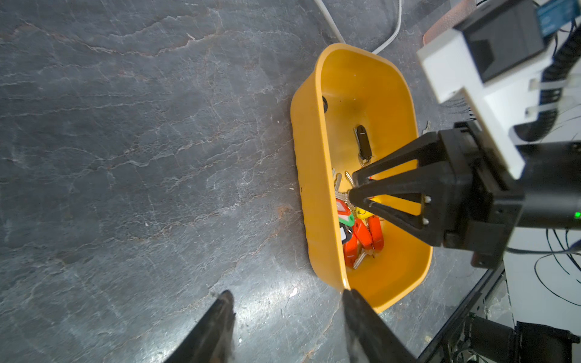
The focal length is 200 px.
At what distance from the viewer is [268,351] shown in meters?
0.20

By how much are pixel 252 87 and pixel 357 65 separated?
0.397ft

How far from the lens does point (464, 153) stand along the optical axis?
0.493 feet

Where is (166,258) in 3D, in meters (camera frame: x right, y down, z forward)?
(-0.097, 0.056, 0.162)

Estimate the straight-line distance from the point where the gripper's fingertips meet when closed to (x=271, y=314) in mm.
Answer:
130

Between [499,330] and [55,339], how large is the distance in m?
0.62

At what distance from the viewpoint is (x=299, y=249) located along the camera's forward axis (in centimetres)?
22.6

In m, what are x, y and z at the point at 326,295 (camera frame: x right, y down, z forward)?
(0.045, 0.124, 0.240)

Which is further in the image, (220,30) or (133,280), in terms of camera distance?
(220,30)

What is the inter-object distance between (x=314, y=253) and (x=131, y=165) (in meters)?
0.18

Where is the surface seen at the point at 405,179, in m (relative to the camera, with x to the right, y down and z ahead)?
(0.093, -0.003, 0.162)

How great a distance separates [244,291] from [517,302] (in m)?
0.84

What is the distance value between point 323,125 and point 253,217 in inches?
4.15

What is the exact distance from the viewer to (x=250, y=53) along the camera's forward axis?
8.51 inches

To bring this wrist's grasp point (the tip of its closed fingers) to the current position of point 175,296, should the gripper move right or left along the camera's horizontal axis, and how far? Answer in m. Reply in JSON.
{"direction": "left", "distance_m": 0.090}

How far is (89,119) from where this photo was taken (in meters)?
0.14

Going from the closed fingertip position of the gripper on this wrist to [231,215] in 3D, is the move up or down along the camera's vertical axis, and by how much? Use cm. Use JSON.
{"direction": "up", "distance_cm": 2.2}

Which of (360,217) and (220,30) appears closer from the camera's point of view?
(220,30)

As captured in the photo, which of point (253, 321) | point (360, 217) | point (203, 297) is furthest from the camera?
point (360, 217)

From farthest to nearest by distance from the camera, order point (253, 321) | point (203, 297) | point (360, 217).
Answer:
point (360, 217) > point (253, 321) > point (203, 297)

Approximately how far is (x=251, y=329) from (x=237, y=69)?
0.24 m

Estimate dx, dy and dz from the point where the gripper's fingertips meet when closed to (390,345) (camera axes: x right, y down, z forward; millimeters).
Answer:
(31, -4, -34)

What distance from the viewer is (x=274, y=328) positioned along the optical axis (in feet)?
0.67

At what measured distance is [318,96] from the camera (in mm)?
175

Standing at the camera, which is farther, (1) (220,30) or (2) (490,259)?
(1) (220,30)

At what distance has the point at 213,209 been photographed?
0.600 feet

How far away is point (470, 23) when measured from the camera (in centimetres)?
10.7
